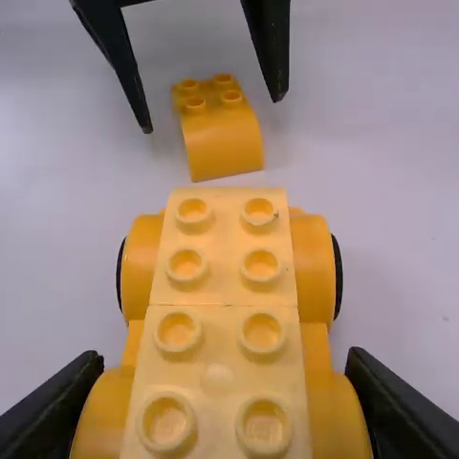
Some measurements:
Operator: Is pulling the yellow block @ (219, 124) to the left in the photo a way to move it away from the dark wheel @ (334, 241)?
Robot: yes
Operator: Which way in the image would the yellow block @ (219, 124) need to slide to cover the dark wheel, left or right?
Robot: right
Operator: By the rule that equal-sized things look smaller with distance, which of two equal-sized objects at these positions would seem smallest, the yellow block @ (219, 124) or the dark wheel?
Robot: the yellow block
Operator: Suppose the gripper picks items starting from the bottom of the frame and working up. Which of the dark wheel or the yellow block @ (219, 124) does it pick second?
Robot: the yellow block
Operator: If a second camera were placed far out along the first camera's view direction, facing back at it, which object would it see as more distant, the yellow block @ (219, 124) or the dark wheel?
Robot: the dark wheel
